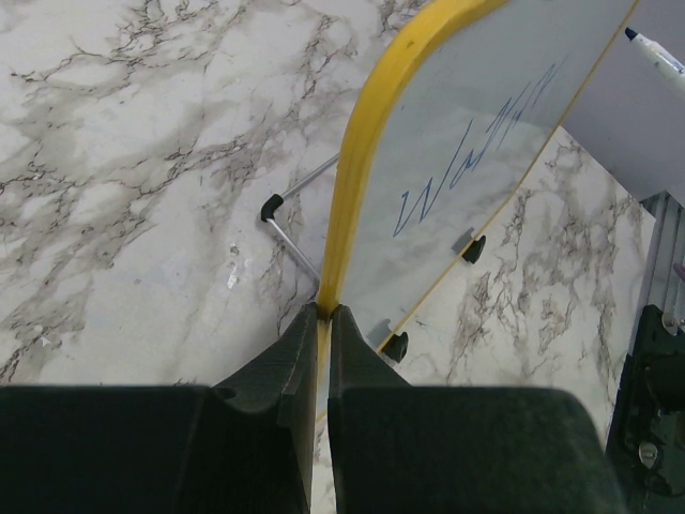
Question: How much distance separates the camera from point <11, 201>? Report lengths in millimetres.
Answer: 282

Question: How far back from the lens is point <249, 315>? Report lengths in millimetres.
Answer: 326

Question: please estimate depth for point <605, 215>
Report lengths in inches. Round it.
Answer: 22

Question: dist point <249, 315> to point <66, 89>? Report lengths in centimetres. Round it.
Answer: 23

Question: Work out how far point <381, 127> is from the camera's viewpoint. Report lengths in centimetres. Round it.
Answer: 9

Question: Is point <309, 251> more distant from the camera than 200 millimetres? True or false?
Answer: true

